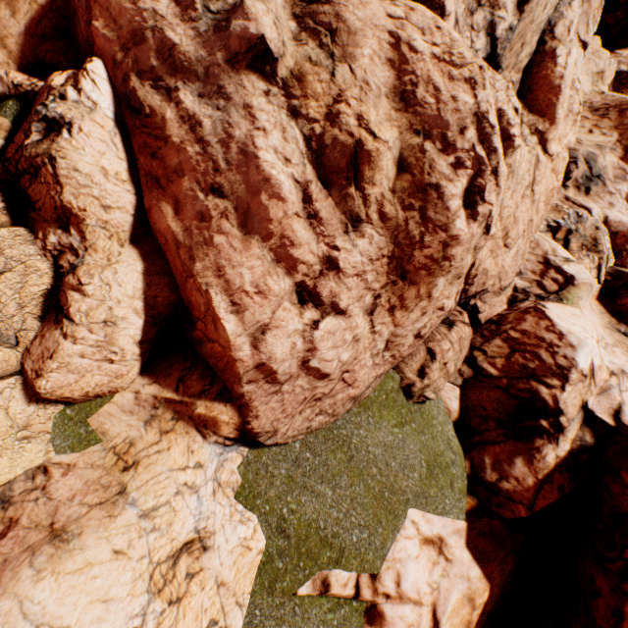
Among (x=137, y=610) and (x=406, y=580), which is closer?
(x=137, y=610)

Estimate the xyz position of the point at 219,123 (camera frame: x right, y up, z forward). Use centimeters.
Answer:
(-146, 295, 486)

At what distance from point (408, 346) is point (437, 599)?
16.5 feet

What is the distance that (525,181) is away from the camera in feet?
28.6

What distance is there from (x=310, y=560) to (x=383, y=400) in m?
3.33

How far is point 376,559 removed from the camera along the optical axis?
6.25m

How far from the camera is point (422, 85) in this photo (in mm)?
5039

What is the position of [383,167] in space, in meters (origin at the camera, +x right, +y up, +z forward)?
(1.10, 2.33, 4.98)

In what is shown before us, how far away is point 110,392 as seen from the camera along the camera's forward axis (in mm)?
5488

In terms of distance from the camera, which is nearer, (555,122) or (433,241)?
(433,241)

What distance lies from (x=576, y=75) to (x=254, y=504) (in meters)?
13.6

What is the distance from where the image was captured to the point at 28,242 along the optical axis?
514cm

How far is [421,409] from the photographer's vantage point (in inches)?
289

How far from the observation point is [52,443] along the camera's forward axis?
5.21 meters

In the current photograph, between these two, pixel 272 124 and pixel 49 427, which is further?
pixel 49 427

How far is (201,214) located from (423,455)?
669 centimetres

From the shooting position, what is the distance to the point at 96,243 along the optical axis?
5195 millimetres

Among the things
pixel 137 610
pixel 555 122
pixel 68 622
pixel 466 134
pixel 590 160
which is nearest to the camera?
pixel 68 622

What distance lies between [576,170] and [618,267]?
14.1ft

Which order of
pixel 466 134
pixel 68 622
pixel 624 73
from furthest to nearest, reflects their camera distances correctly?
pixel 624 73 > pixel 466 134 > pixel 68 622

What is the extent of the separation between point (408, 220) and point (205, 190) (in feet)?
10.8

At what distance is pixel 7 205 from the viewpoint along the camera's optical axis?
511cm

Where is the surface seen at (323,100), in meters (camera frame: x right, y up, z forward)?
(0.14, 3.31, 4.88)
